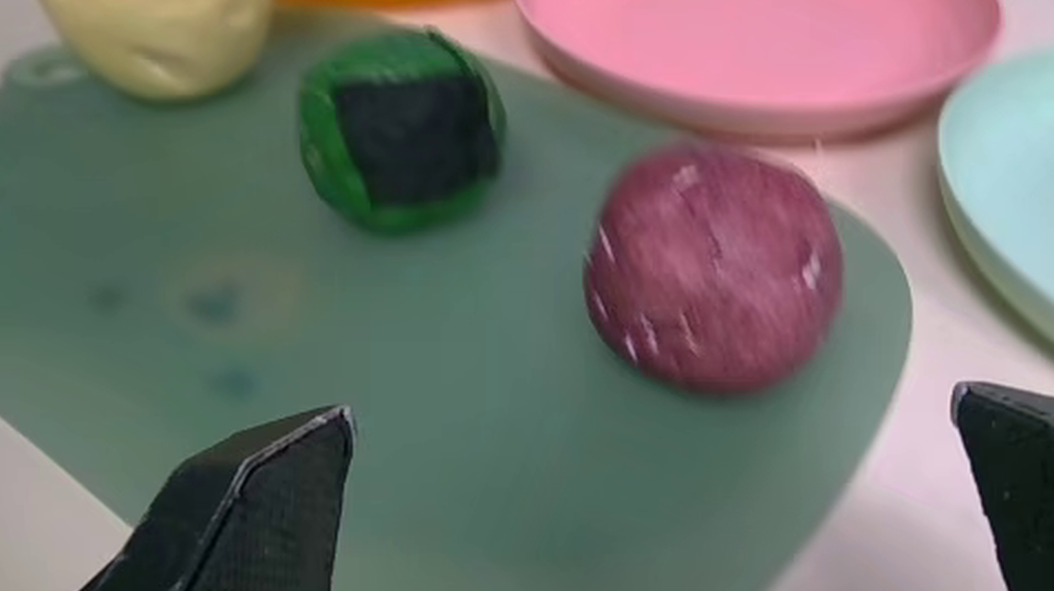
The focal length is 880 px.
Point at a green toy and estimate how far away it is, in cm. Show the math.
Pixel: (398, 106)
Edges: (302, 155), (501, 105)
Apparent size = sqrt((501 - 302)**2 + (155 - 105)**2) = 205 px
Actual size ~ 5.7 cm
Depth = focal length * actual size / apparent size = 880 * 5.7 / 205 = 24.5 cm
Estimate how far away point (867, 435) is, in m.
0.213
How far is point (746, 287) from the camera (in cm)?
18.8
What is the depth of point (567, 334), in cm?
23.4
